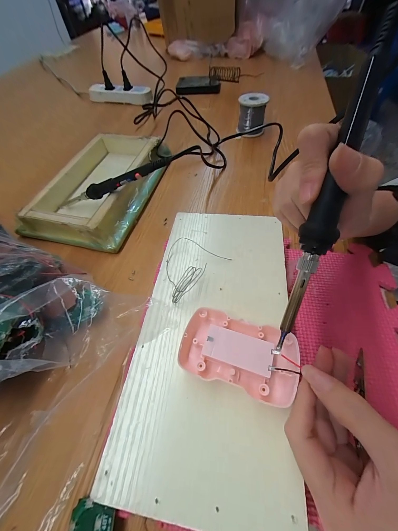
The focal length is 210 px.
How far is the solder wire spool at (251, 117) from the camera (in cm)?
45.5
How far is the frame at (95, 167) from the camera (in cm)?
37.1
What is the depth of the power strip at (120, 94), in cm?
61.3
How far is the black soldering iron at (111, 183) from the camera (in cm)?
31.5
